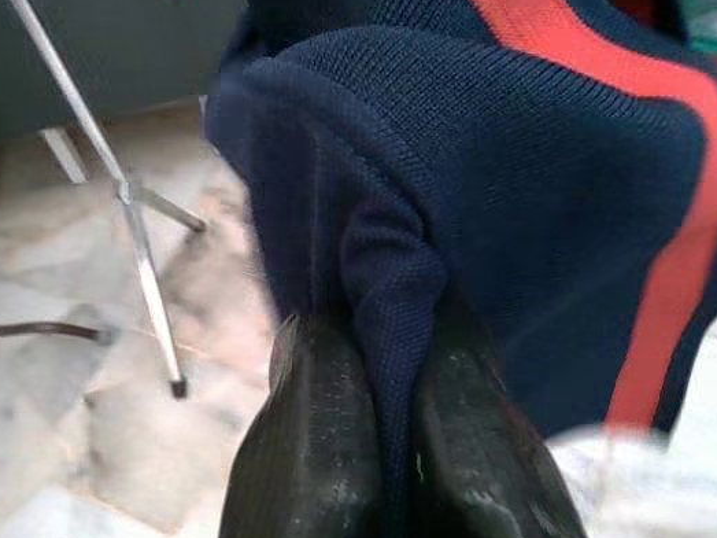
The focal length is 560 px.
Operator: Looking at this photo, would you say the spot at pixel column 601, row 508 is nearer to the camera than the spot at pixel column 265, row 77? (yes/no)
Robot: No.
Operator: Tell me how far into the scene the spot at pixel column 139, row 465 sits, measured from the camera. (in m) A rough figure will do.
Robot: 0.89 meters.
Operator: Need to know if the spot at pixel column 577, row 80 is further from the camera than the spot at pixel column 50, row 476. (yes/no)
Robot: No.
